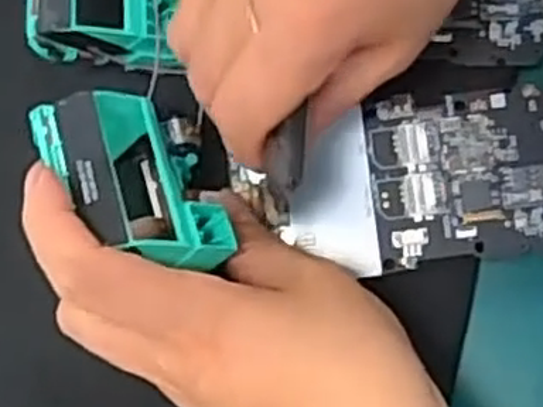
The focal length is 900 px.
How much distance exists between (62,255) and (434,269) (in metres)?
0.139

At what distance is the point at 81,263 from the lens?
0.274 m

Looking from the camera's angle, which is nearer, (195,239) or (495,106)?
(195,239)

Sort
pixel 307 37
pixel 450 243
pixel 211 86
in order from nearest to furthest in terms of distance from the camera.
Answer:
1. pixel 307 37
2. pixel 211 86
3. pixel 450 243

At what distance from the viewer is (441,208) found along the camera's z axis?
0.341 meters

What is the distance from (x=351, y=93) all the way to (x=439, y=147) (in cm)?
5.5

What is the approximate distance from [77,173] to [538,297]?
0.595 ft

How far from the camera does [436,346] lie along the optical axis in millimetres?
338

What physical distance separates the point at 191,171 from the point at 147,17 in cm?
5.7

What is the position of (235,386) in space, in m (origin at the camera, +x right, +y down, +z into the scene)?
(-0.010, 0.056, 0.280)

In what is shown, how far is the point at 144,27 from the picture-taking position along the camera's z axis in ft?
1.085

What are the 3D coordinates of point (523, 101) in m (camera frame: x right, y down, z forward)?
(0.098, -0.040, 0.341)

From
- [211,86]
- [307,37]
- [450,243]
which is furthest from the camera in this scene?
[450,243]

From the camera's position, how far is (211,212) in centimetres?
31.8

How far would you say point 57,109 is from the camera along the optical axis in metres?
0.313

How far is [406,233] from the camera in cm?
33.9

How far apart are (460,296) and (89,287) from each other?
0.460 ft

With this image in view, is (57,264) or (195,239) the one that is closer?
(57,264)

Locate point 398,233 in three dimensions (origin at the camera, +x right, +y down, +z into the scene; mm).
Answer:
(48, 12, 340)

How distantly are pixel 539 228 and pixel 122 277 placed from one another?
6.16 inches

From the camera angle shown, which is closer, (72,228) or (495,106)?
(72,228)

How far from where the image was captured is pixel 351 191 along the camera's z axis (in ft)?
1.146

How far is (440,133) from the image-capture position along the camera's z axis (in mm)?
345
